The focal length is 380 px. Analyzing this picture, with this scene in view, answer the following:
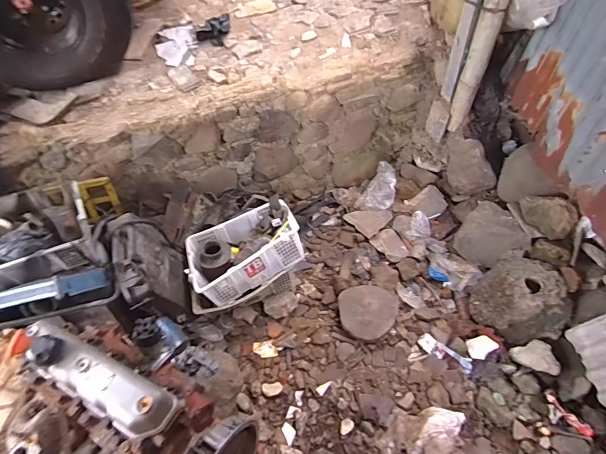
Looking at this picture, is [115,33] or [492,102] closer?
[115,33]

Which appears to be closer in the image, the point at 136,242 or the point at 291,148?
the point at 136,242

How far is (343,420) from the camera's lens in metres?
1.423

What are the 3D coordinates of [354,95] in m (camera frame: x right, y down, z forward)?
(0.236, -0.604, 1.735)

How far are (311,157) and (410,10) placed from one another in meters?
0.888

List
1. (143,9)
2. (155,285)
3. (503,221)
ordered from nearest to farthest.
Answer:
1. (155,285)
2. (503,221)
3. (143,9)

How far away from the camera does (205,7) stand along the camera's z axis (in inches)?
81.19

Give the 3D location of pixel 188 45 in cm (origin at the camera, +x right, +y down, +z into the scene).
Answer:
(-55.2, -87.3, 181.2)

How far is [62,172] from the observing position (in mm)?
1568

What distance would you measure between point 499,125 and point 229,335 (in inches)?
64.52

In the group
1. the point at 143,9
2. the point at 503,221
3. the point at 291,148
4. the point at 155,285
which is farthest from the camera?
the point at 143,9

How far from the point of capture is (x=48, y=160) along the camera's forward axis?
156.0 centimetres

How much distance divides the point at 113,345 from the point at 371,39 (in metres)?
1.677

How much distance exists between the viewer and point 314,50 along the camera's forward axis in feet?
5.816

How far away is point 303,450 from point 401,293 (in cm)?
76.3

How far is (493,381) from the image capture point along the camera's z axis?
1.466 metres

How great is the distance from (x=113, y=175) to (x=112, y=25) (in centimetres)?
59.6

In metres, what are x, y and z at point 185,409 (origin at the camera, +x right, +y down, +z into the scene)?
(-0.294, 0.458, 0.947)

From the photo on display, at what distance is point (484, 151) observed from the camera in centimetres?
175.8

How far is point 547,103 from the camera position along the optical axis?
57.50 inches

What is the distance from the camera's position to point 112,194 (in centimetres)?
165.4

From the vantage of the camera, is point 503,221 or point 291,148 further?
point 291,148

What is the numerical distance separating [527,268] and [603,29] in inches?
33.11
